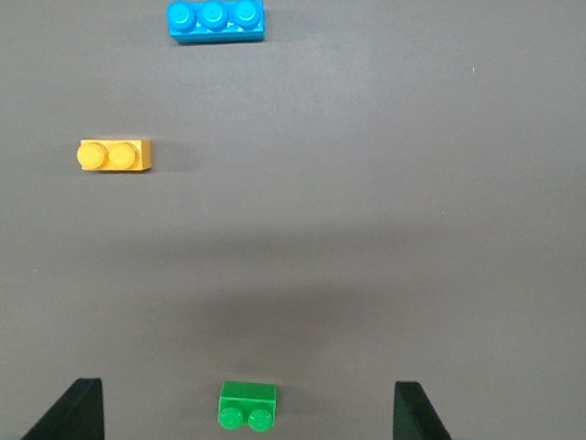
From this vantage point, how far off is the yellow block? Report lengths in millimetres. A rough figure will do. About 487 millimeters.
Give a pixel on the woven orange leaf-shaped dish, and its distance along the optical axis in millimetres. I don't see any woven orange leaf-shaped dish in this image.
